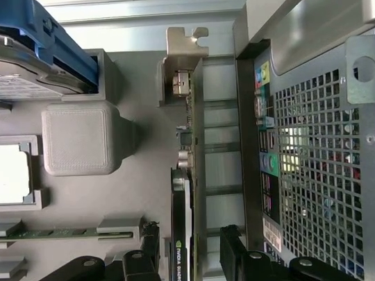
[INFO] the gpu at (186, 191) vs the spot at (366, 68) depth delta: 71 millimeters
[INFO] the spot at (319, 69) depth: 141 millimeters
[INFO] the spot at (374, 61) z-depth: 102 millimeters
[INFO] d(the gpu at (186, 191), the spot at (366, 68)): 112 millimeters
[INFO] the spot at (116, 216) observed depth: 245 millimeters
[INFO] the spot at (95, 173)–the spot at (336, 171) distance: 111 millimeters
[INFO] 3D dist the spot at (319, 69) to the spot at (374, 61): 40 millimeters
